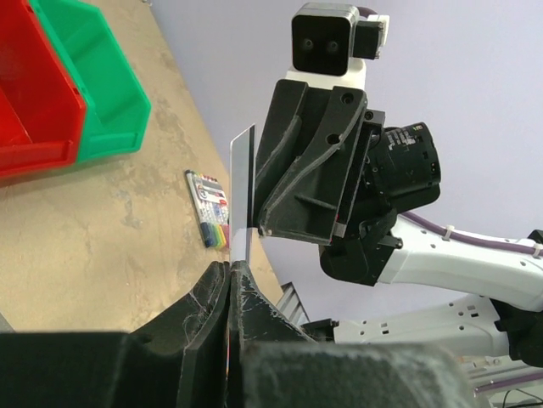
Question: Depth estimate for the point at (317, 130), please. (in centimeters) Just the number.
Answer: 22

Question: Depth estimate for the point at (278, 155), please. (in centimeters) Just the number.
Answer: 21

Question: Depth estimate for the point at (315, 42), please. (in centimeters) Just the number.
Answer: 25

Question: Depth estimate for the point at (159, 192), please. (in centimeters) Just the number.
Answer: 54

